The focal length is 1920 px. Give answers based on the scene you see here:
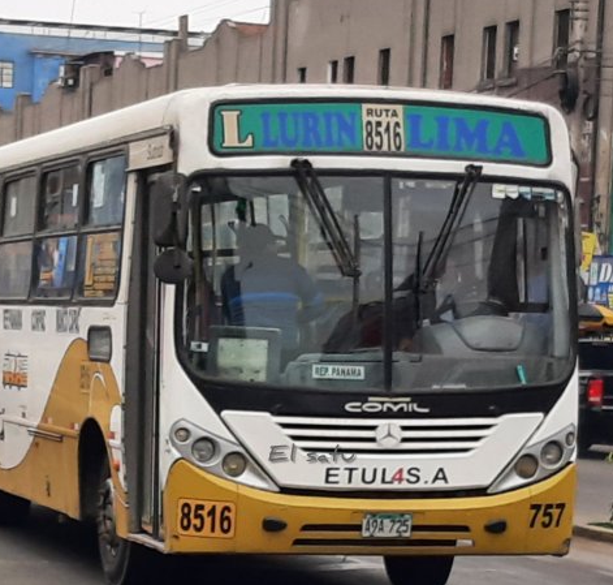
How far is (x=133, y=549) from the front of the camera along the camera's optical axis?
38.3 ft

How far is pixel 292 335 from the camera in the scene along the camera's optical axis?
10554mm

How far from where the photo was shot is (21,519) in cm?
1635

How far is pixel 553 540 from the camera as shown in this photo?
10800 millimetres

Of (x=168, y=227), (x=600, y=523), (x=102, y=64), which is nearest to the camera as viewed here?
(x=168, y=227)

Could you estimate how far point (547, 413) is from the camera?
35.6 ft

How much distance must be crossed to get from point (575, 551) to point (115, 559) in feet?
18.0

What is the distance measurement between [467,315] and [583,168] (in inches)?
1263

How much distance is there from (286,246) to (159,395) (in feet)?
3.69

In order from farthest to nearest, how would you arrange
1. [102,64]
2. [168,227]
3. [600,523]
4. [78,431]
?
[102,64], [600,523], [78,431], [168,227]

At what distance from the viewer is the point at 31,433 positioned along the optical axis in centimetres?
1373

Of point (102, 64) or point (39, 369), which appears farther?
point (102, 64)

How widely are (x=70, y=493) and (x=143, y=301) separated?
1848mm

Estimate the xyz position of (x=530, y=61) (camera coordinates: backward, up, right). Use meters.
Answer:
(-43.53, 5.21, 5.06)

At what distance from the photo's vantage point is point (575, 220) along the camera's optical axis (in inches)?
448

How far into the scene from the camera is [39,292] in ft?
44.6

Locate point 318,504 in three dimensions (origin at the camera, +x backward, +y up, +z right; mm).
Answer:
(-10346, -1137, 63)

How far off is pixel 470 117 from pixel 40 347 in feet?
12.8

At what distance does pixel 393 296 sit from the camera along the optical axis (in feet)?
35.0

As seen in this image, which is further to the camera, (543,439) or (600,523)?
(600,523)

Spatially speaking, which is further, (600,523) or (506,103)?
(600,523)

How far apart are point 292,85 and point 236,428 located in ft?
6.75

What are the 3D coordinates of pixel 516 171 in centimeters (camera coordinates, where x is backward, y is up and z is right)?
(-1119, 70, 122)
